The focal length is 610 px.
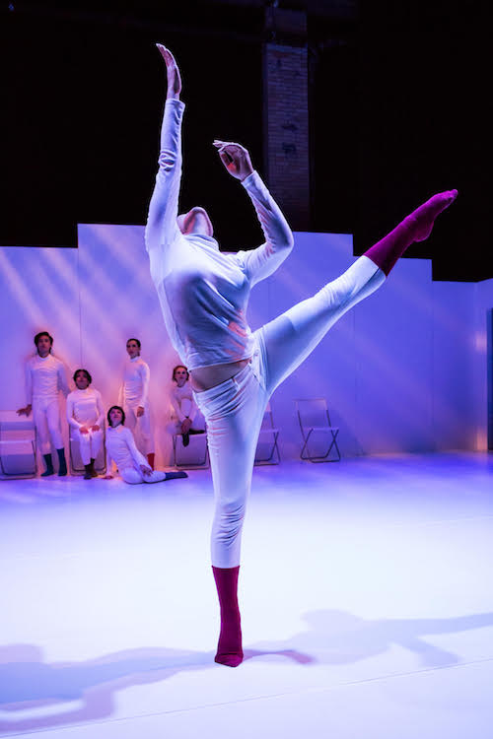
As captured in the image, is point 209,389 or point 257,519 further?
point 257,519

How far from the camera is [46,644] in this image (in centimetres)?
228

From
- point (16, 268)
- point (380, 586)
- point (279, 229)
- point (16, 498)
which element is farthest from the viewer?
point (16, 268)

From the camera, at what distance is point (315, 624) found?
2414 mm

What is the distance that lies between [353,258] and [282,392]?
207 cm

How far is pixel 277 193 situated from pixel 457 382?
3.75 meters

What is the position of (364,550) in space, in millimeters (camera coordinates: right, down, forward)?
(675, 1036, 3469)

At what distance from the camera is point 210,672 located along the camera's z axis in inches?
78.4

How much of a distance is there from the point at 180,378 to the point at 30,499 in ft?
7.23

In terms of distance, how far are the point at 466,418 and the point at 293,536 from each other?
214 inches

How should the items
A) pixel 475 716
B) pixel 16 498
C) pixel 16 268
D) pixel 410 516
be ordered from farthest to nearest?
pixel 16 268
pixel 16 498
pixel 410 516
pixel 475 716

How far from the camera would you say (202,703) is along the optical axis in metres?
1.79

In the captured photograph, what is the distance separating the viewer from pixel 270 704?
177cm

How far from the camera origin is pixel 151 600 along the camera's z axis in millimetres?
2713

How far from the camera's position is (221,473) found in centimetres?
202

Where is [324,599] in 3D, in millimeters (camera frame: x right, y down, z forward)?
(348, 1023, 2691)

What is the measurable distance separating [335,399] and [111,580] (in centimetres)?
520

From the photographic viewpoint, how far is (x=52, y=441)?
681 centimetres

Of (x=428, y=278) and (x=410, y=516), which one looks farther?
(x=428, y=278)

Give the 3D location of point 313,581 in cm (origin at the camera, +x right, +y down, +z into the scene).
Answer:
(32, 103, 295)

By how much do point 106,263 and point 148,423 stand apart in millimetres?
1952

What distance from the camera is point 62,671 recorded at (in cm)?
205

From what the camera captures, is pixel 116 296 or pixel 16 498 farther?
pixel 116 296
